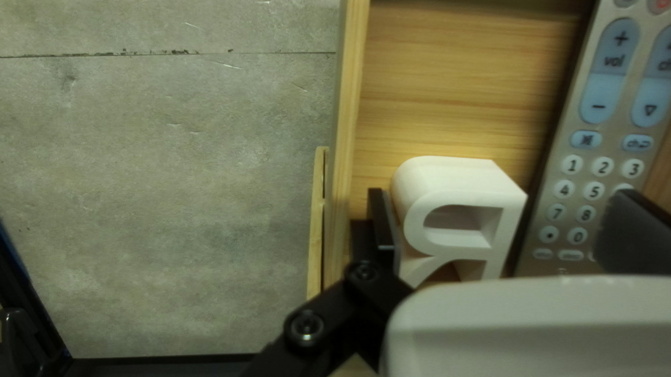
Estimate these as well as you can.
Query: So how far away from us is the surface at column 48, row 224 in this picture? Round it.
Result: 32 cm from the camera.
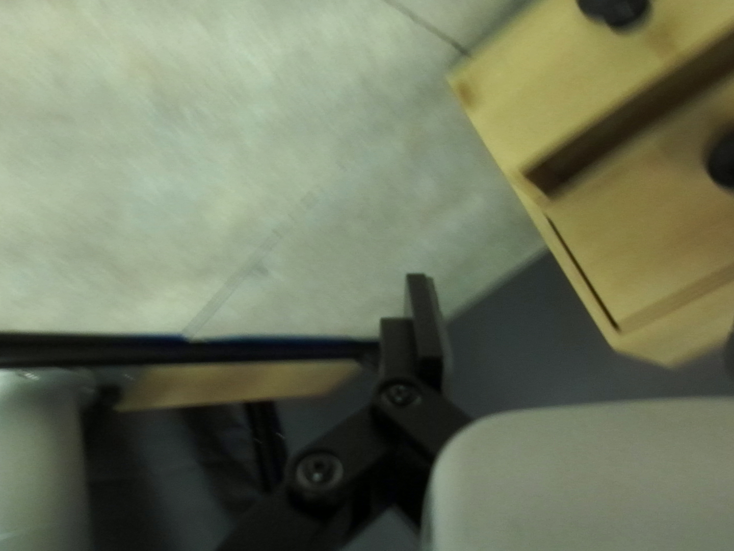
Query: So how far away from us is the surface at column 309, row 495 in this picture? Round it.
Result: 9 cm from the camera.
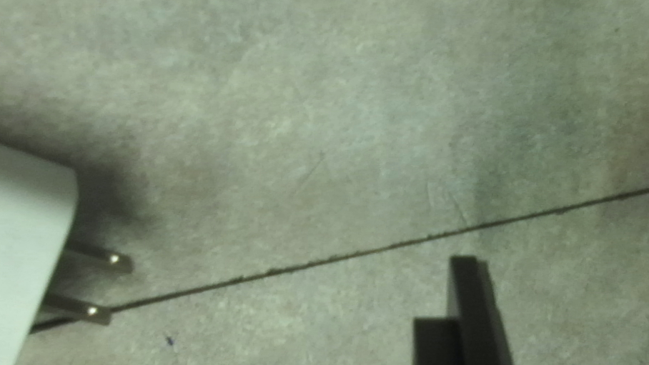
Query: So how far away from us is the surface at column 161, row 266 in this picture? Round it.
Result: 18 cm from the camera.
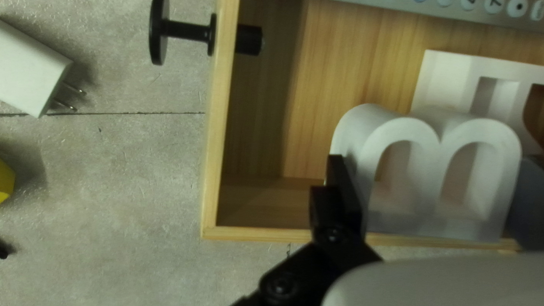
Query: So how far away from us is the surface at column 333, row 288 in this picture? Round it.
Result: 8 cm from the camera.
